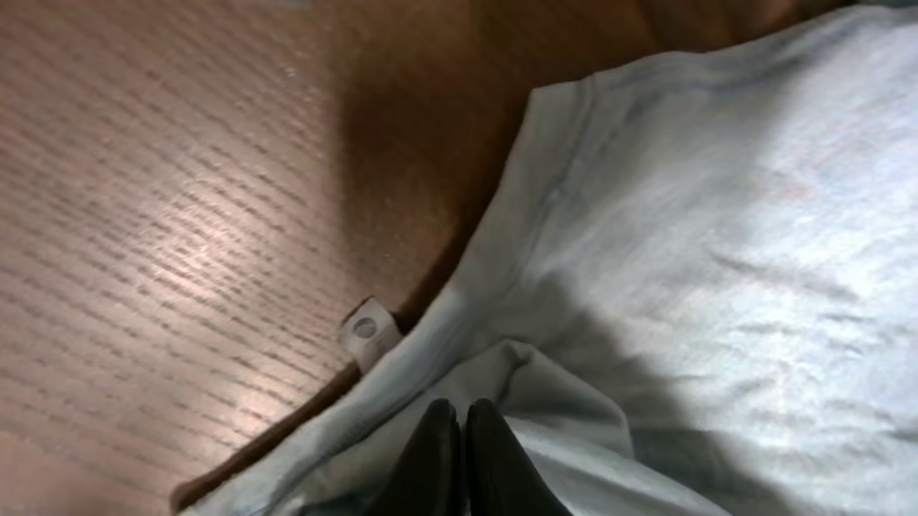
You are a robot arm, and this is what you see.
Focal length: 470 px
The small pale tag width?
Maybe 0.016m.

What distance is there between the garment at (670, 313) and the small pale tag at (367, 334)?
Roughly 0.092m in a straight line.

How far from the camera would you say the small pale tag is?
Somewhere near 0.130m.

